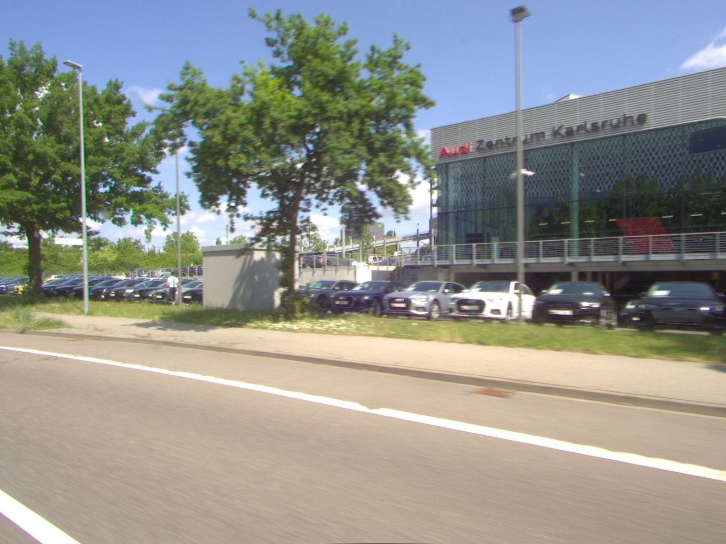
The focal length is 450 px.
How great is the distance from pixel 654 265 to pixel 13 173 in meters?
35.3

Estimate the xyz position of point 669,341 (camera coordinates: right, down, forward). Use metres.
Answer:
(5.87, 1.28, 8.31)

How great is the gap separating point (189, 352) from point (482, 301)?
321 inches

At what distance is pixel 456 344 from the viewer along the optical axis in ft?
31.0

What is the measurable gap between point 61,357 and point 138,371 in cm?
292

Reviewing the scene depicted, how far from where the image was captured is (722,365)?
22.6ft

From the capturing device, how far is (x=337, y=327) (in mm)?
12200

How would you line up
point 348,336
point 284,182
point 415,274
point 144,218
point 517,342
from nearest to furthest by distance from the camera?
1. point 517,342
2. point 348,336
3. point 284,182
4. point 144,218
5. point 415,274

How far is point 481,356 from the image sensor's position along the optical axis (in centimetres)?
822

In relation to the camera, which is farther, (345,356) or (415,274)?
(415,274)

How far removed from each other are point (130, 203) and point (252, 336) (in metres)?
23.0

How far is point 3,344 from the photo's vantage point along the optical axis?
11.8 meters

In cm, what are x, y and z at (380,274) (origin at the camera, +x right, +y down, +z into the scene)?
(148, 25, 3828)

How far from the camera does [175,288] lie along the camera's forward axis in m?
22.2

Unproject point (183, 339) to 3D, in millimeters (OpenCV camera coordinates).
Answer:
(-4512, 1641, 11384)

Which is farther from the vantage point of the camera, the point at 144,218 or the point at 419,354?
the point at 144,218

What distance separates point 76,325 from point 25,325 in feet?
4.42

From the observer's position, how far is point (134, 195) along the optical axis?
27.7m

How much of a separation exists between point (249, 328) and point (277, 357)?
4.30 m

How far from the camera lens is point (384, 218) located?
46.0 ft

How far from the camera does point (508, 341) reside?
9.09 m

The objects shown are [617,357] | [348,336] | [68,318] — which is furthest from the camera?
[68,318]
